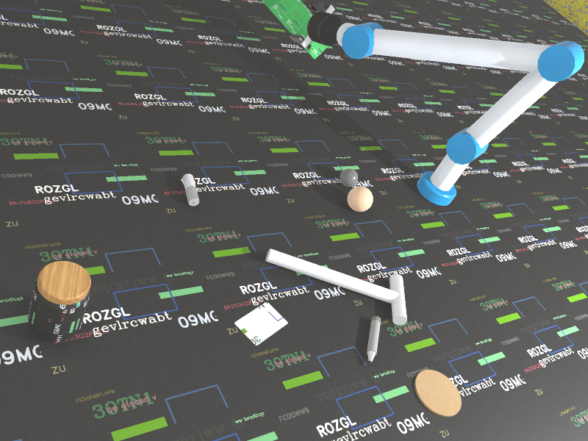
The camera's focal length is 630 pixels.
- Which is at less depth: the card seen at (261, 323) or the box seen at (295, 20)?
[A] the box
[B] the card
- B
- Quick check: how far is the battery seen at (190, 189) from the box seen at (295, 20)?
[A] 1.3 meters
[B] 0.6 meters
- B
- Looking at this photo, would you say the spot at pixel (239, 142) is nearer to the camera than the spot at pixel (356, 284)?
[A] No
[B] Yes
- A
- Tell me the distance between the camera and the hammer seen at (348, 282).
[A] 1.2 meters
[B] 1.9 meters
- A
